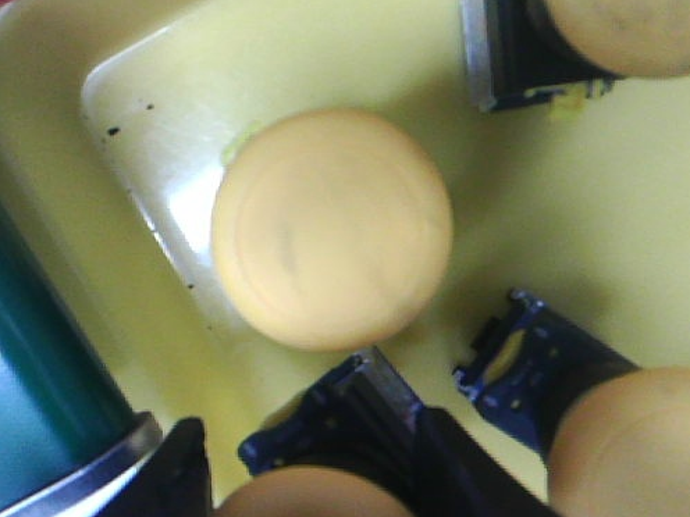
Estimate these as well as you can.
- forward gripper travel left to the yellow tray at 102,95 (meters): 0.082
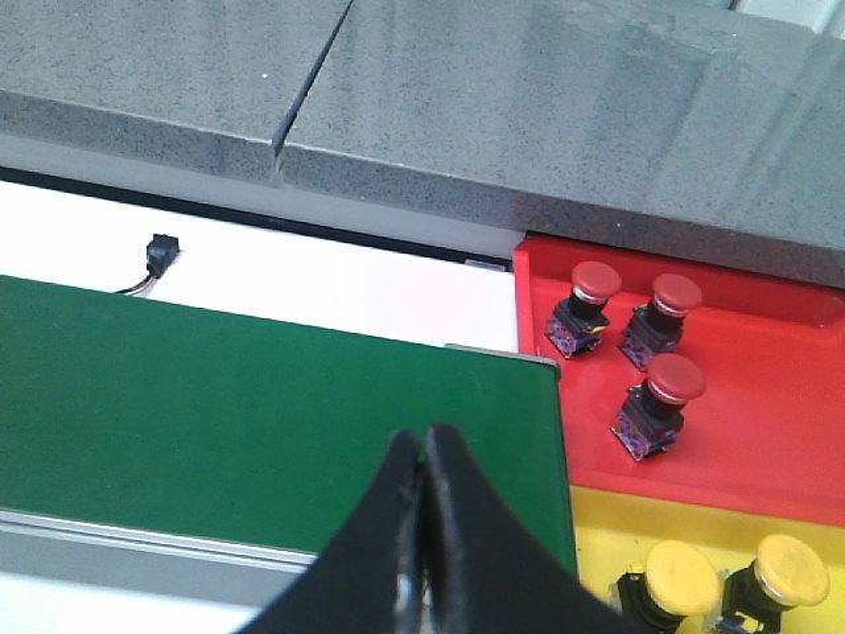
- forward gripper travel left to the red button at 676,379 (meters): 0.285
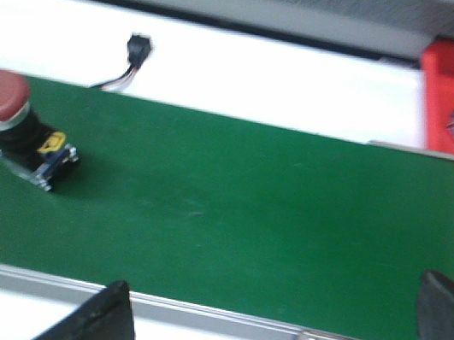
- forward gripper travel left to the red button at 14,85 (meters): 0.131
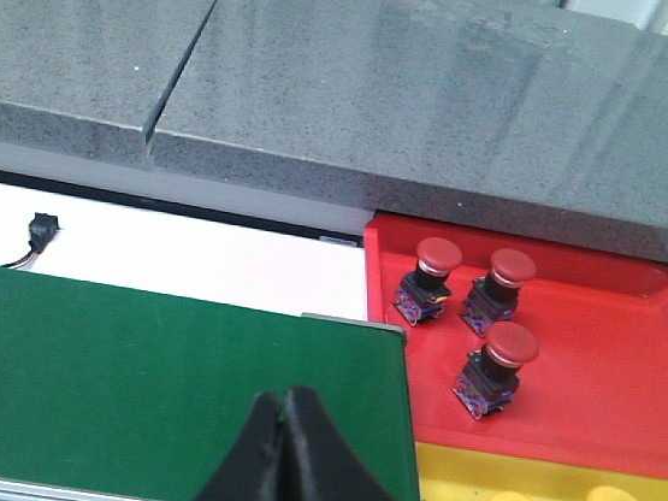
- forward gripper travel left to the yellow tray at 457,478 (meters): 0.248
